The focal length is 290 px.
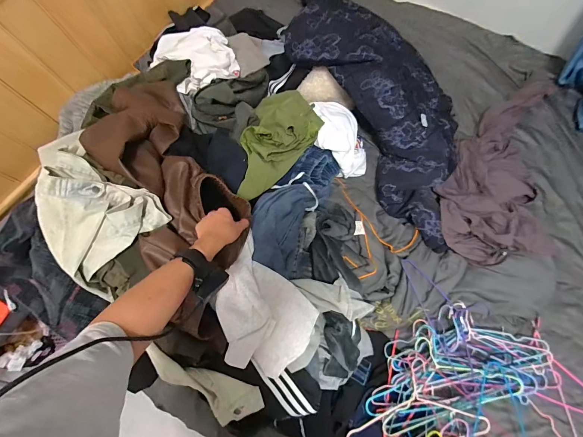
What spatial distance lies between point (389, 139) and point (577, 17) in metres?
0.780

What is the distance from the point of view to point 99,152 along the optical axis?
74.5cm

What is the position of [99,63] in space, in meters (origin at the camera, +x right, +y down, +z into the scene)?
(-0.699, -0.565, 1.069)

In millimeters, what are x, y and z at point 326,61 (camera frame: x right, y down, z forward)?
(109, -487, 911)

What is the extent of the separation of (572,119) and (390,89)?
74.7cm

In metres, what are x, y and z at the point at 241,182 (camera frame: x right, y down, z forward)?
(-0.142, -0.102, 0.840)

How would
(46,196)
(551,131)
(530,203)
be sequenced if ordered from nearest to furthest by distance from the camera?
(46,196), (530,203), (551,131)

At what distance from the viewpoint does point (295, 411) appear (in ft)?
2.309

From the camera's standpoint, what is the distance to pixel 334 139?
963 millimetres

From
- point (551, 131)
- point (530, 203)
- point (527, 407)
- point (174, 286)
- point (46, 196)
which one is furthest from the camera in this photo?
point (551, 131)

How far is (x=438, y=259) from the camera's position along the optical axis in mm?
919

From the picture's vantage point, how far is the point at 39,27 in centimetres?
89.0

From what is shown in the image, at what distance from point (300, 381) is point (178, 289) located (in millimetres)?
418

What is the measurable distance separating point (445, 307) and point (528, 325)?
27.6cm

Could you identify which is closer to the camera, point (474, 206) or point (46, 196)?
point (46, 196)

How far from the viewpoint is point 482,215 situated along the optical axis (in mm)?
901

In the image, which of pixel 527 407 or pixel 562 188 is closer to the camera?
pixel 527 407

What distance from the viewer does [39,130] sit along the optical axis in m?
1.045

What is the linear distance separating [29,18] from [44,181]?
0.601m

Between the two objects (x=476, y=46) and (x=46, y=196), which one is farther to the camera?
(x=476, y=46)

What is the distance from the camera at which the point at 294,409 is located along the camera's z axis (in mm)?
704

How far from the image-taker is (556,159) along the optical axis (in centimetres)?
106.1

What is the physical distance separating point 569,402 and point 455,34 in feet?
4.214
